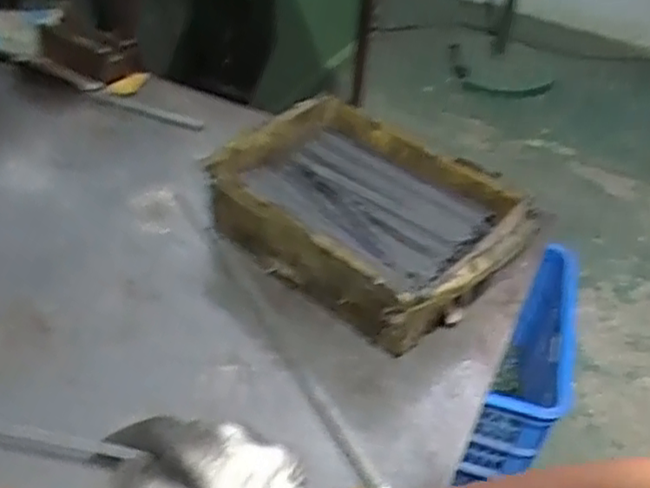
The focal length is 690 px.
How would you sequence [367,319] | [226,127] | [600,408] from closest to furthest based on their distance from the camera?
1. [367,319]
2. [226,127]
3. [600,408]

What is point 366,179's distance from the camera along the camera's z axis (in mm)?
638

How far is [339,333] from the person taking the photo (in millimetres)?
566

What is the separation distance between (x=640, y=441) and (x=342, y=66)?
5.164 feet

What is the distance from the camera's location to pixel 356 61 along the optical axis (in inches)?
90.74

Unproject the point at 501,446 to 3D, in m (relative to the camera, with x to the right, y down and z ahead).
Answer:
(0.276, 0.318, 1.086)

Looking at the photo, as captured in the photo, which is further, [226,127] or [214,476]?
[226,127]

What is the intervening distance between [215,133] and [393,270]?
0.277m

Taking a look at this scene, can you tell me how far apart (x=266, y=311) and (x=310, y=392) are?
0.278 ft

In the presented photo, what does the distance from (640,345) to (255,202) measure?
1227mm

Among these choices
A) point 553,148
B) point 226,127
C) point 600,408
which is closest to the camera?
point 226,127

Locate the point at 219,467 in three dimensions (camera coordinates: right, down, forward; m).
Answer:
(-0.061, 0.130, 0.396)

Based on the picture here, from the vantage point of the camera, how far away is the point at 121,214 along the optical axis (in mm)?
657

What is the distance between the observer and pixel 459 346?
56.6cm

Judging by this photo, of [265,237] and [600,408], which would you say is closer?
[265,237]

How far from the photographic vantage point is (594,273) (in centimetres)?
166.3

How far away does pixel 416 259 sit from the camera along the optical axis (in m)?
0.571

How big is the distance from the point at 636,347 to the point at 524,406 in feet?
2.015

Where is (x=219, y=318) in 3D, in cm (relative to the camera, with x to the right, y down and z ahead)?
(-8.5, 6.0, 55.3)

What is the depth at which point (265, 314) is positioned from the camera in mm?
564

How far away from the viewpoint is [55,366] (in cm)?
50.6

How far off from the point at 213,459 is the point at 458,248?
0.285m

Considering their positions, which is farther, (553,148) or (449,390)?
(553,148)
